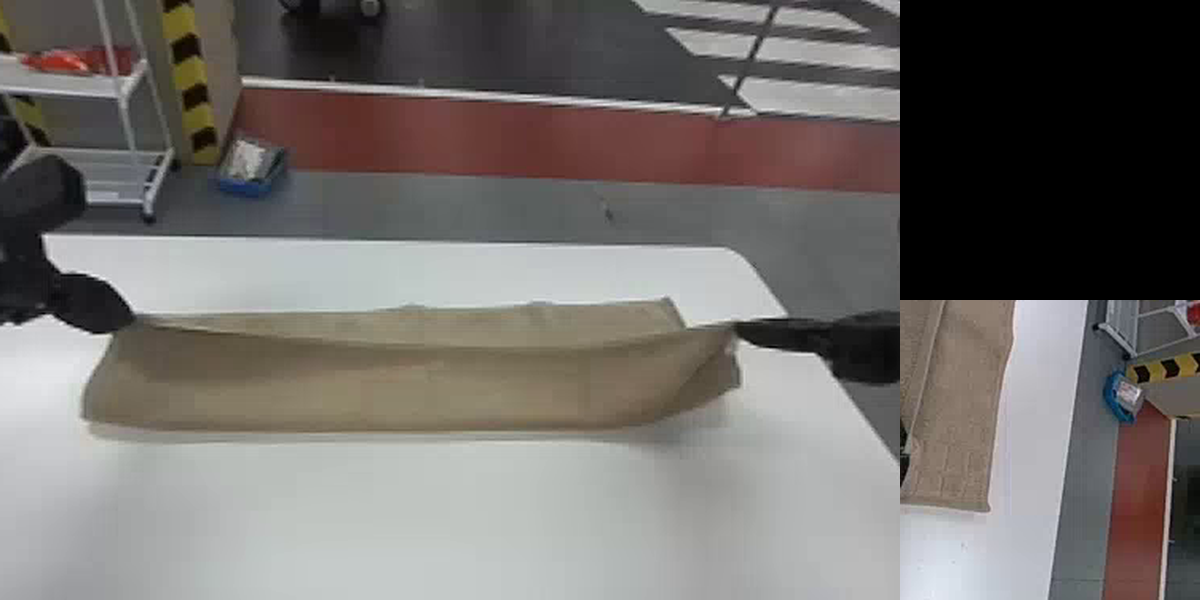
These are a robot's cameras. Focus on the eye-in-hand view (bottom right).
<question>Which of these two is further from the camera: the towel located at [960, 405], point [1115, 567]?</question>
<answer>Point [1115, 567].</answer>
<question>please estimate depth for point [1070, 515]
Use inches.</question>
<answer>71.4in.</answer>
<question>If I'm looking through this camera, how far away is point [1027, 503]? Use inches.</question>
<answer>17.4in.</answer>
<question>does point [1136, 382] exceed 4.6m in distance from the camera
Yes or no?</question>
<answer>No.</answer>
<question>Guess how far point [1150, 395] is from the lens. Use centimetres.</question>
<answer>254.7cm.</answer>
